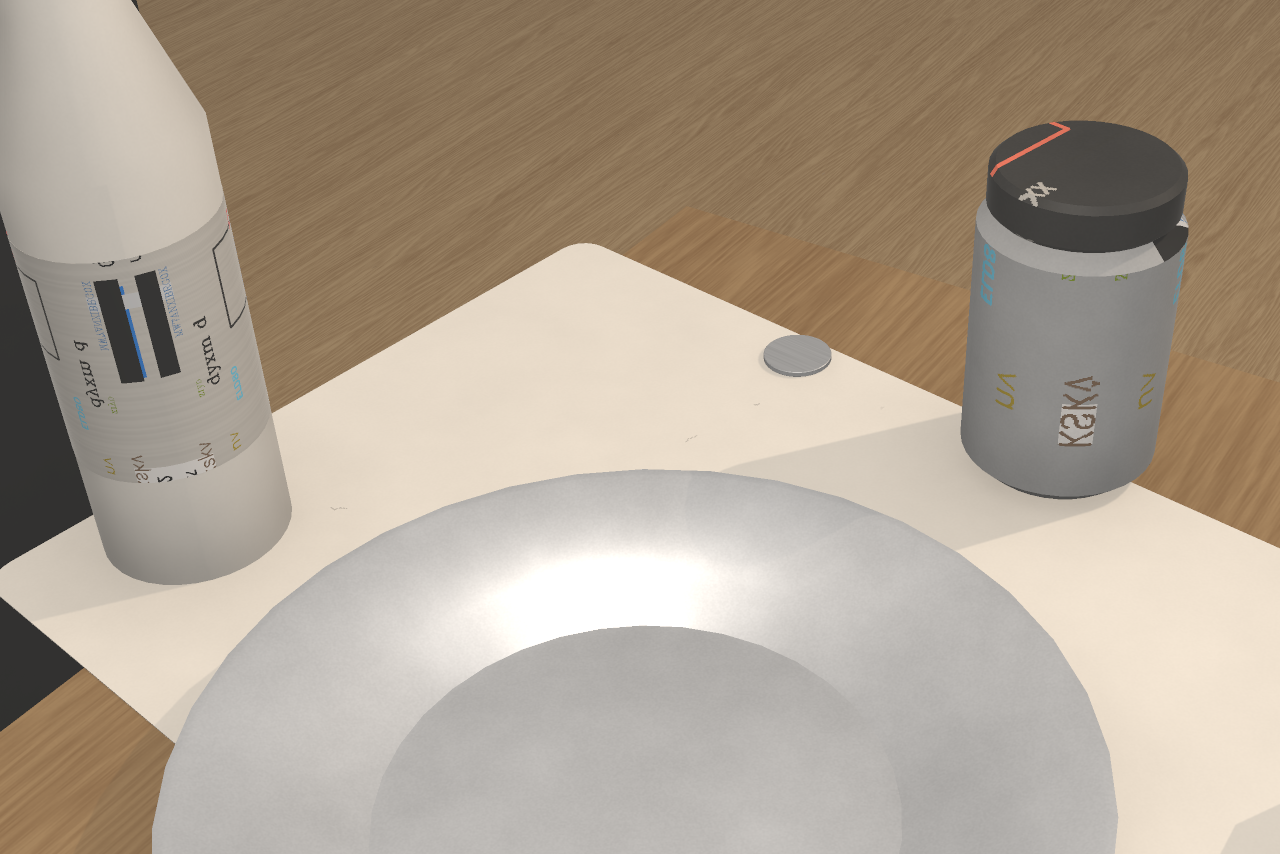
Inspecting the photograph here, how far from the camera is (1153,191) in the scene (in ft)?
1.596

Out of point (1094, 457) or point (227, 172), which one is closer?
point (1094, 457)

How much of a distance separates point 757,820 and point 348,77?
2.144m

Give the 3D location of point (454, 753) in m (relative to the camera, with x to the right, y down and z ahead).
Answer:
(-0.050, 0.088, 0.467)

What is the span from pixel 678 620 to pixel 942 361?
164mm

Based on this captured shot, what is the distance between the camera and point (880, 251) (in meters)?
2.001

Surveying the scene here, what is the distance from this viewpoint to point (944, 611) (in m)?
0.482

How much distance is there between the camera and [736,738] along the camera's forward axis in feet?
1.528

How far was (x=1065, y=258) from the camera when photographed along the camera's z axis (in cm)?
49.2

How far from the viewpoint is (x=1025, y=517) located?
1.769ft

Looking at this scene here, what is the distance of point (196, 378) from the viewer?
19.54 inches

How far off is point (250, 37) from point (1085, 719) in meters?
2.347

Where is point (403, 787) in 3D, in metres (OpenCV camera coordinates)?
(-0.062, 0.095, 0.458)

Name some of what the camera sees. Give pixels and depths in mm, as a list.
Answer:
- jar [1073,307]: 497 mm

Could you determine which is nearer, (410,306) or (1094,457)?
(1094,457)

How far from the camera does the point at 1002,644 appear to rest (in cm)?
46.8

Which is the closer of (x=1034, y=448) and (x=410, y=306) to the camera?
(x=1034, y=448)

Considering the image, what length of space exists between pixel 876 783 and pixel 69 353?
25.1 cm
